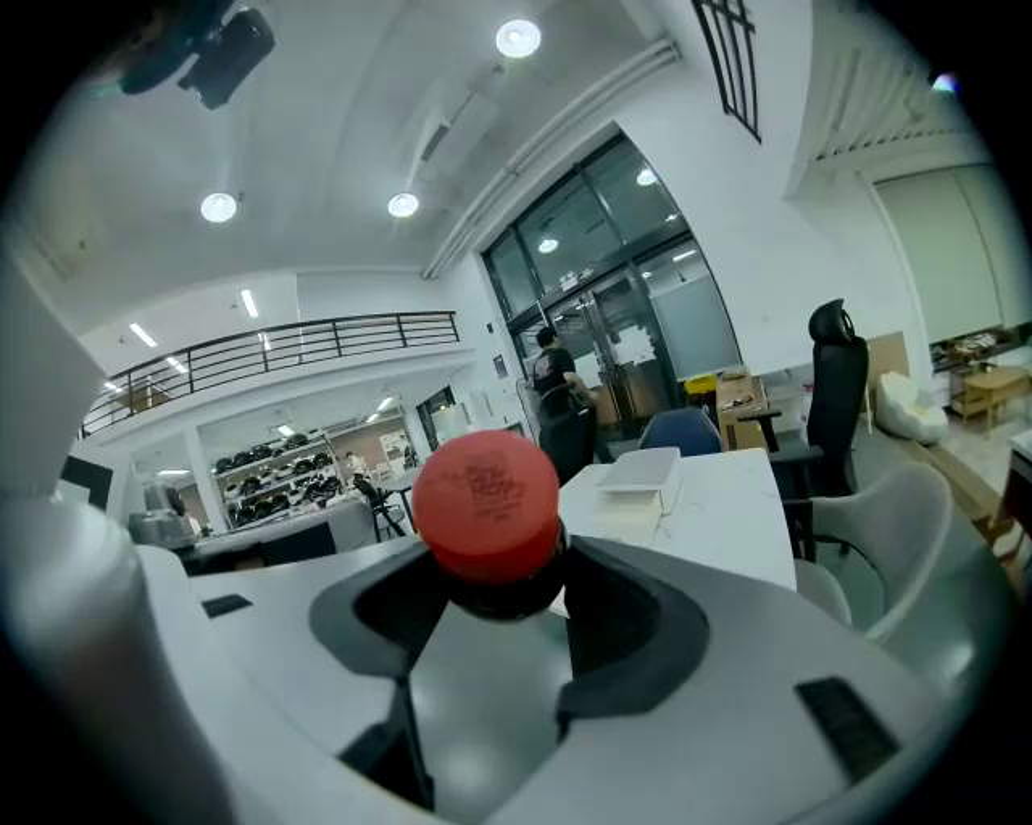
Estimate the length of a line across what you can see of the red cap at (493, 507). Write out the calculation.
Real size ≈ 4.2 cm
Opposite edges: (413, 510), (557, 505)
Size in the image = √((557 - 413)² + (510 - 505)²) = 144 px
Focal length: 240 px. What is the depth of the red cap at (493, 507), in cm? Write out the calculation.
Distance = focal length × real size / size in the image = 240 × 4.2 / 144 = 7.0 cm
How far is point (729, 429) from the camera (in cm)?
190.6
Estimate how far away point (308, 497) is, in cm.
309.6
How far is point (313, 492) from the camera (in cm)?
317.9
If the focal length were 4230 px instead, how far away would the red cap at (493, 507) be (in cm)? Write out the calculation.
Distance = focal length × real size / size in the image = 4230 × 4.2 / 144 = 123.4 cm
